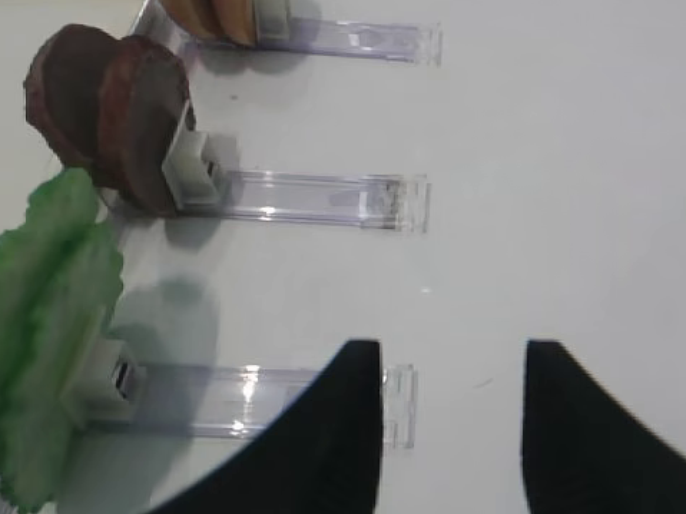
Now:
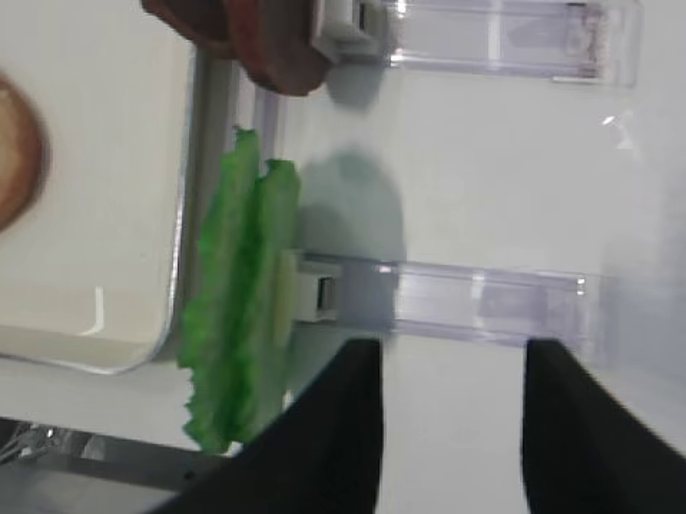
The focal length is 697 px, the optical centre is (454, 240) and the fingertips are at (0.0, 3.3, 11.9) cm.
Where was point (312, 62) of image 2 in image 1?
[160, 184]
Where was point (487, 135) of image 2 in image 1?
[305, 266]
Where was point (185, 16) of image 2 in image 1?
[60, 124]
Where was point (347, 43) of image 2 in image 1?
[192, 192]
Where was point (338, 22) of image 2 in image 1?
[188, 154]
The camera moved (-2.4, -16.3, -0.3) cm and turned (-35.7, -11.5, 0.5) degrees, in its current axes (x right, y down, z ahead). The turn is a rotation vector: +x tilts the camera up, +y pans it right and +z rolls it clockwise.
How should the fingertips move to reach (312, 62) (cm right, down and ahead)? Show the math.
In image 1: (160, 184)
Lens distortion: small
Without the rotation = (160, 184) rotated by (35.7, 11.5, -0.5) degrees = (256, -323)
Disparity in y = -323 - 62 = -385 px
Pixels from centre = -323 - 240 = -563 px
Depth = (focal length * move down - pixels from centre * move ahead) / disparity = (697 * (-16.3) - (-563) * (-0.3)) / (-385) = (-11361.1 - 168.9) / (-385) = -11530 / (-385) = 29.9 cm
Right of the camera = (x - centre x) * depth / focal length = (312 - 454) * 29.9 / 697 = -6.1 cm
Down from the camera = (y - centre y) * depth / focal length = (62 - 240) * 29.9 / 697 = -7.6 cm
From the fingertips = (right, down, depth) - fingertips = (-6.1, -7.6, 29.9) - (0.0, 3.3, 11.9) = (-6.1, -10.9, 18.0) cm
Would closing now pinch that exact spot? no
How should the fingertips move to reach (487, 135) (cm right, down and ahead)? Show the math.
In image 1: (305, 266)
Lens distortion: small
Without the rotation = (305, 266) rotated by (35.7, 11.5, -0.5) degrees = (435, -217)
Disparity in y = -217 - 135 = -352 px
Pixels from centre = -217 - 240 = -457 px
Depth = (focal length * move down - pixels from centre * move ahead) / disparity = (697 * (-16.3) - (-457) * (-0.3)) / (-352) = (-11361.1 - 137.1) / (-352) = -11498.2 / (-352) = 32.7 cm
Right of the camera = (x - centre x) * depth / focal length = (487 - 454) * 32.7 / 697 = 1.5 cm
Down from the camera = (y - centre y) * depth / focal length = (135 - 240) * 32.7 / 697 = -4.9 cm
From the fingertips = (right, down, depth) - fingertips = (1.5, -4.9, 32.7) - (0.0, 3.3, 11.9) = (1.5, -8.2, 20.8) cm
Would closing now pinch that exact spot? no
